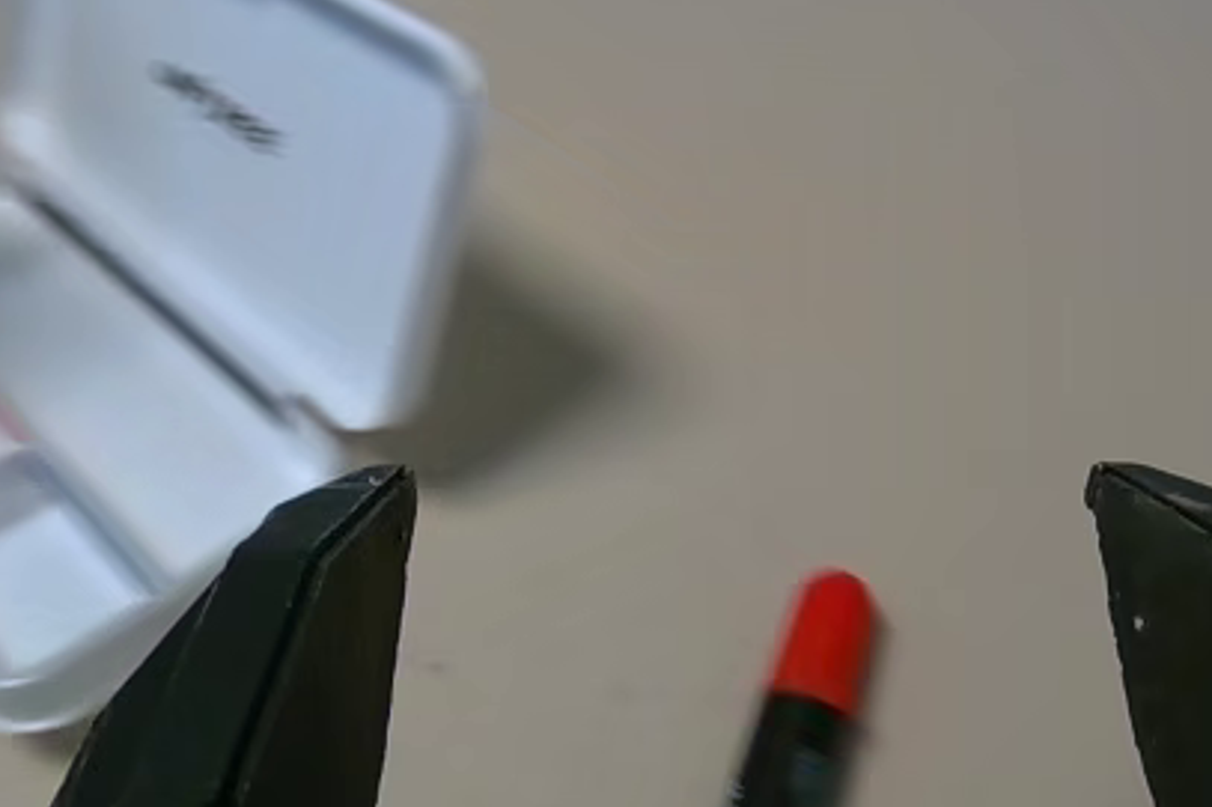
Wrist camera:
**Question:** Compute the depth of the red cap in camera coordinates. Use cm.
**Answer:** about 22 cm

